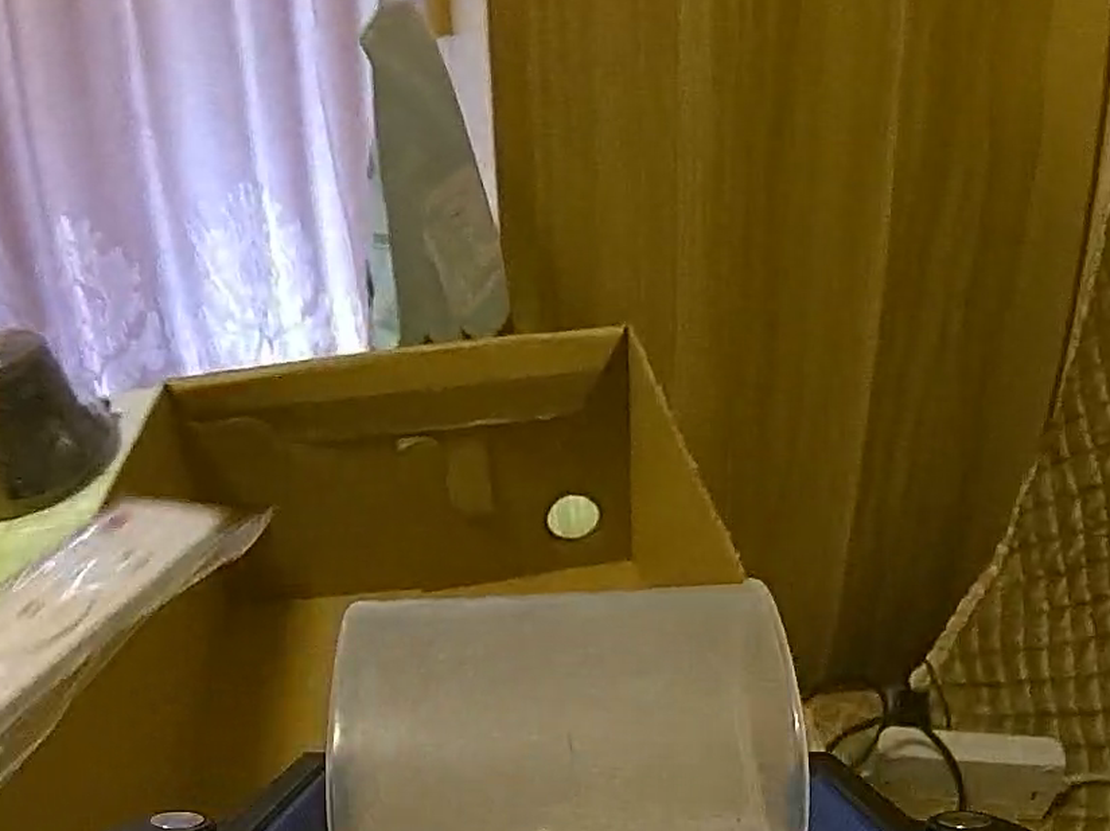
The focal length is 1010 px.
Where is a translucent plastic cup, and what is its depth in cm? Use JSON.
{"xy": [627, 732], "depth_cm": 13.1}
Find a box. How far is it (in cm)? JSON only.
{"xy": [404, 471], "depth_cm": 45.2}
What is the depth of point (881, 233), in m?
0.733
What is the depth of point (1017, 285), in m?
0.782
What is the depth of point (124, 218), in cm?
140.4
